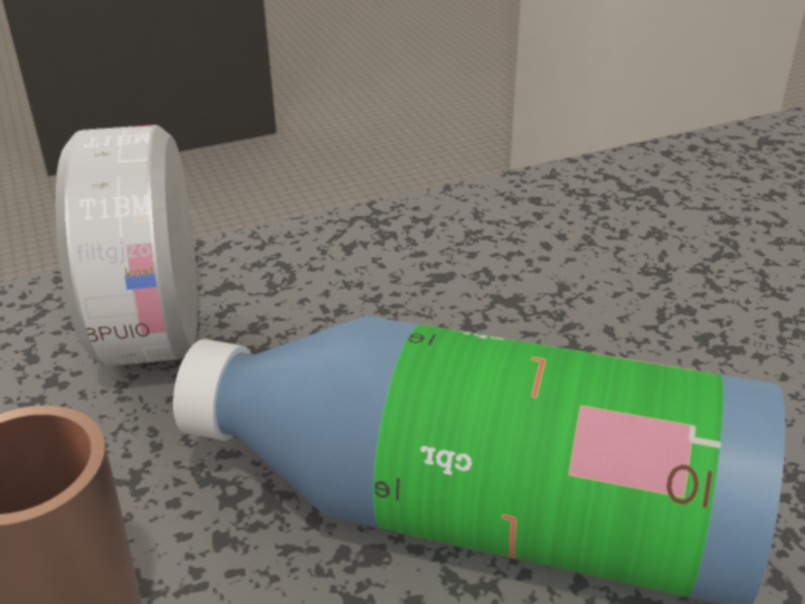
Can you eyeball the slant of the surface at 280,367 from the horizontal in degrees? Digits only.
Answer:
32
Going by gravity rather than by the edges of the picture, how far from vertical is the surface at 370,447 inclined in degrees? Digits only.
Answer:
30
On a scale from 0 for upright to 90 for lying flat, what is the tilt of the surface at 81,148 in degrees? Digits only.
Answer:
85
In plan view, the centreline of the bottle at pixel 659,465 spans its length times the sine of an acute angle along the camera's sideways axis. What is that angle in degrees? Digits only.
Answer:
73
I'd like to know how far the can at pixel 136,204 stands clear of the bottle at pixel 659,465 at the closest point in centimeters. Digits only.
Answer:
2
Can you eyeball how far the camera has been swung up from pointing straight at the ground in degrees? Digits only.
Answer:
54
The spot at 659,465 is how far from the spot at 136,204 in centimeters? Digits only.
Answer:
18
